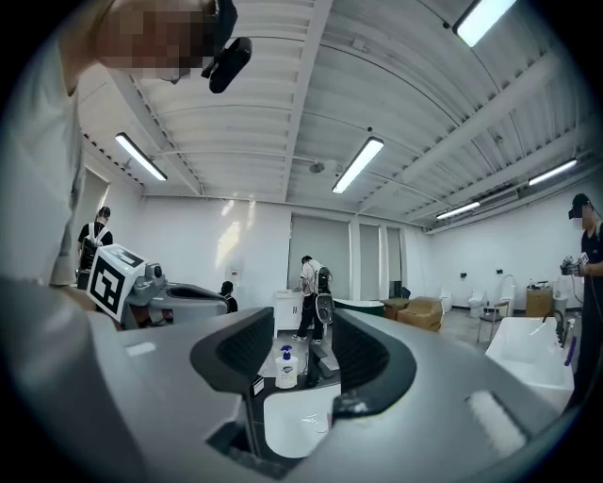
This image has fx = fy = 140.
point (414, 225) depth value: 3.95 meters
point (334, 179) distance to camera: 2.52 meters
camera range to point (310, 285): 2.13 meters
